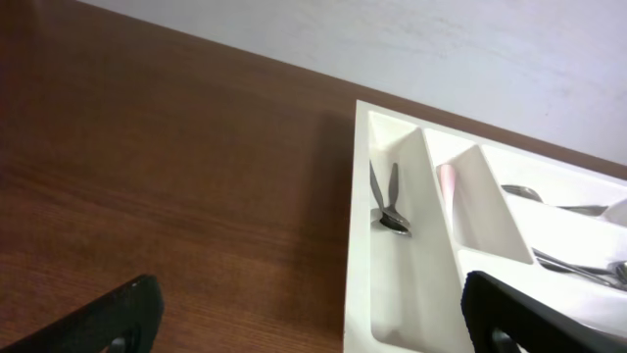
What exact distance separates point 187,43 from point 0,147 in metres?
0.34

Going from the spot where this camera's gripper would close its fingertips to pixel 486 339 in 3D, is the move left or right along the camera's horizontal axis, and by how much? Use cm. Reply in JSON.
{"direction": "right", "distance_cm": 4.7}

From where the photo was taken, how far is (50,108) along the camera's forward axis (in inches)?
13.35

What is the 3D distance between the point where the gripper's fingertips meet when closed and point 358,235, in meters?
0.16

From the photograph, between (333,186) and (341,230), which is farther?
(333,186)

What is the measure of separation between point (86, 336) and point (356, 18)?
1.868 feet

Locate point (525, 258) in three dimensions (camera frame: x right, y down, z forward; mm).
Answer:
(191, 74, 287)

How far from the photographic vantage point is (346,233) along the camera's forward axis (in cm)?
31.2

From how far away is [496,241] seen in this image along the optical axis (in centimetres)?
32.4

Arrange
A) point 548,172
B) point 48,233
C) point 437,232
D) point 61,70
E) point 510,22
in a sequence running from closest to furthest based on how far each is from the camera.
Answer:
1. point 48,233
2. point 437,232
3. point 61,70
4. point 548,172
5. point 510,22

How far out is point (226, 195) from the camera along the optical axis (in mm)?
309

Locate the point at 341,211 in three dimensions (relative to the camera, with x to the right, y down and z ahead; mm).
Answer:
(27, 36, 333)

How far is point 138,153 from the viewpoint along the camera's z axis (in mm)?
322

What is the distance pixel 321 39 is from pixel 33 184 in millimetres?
462

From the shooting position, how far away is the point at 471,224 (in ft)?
1.20

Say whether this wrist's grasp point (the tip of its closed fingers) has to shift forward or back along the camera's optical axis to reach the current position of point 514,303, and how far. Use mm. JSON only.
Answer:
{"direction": "back", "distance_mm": 23}

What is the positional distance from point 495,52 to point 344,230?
1.470 ft

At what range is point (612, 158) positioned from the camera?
0.63m

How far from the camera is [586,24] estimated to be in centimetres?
49.9

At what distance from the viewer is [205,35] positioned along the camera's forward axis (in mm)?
583

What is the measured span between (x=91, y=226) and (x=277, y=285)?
15.5 cm

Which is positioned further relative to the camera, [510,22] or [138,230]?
[510,22]

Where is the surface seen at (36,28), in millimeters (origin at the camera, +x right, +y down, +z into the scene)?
(-402, -214, 455)

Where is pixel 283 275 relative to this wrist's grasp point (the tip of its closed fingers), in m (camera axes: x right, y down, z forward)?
(-0.025, 0.047, 0.166)

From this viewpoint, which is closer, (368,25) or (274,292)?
(274,292)

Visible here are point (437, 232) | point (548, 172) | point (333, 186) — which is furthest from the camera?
point (548, 172)

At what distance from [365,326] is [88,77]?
0.43 meters
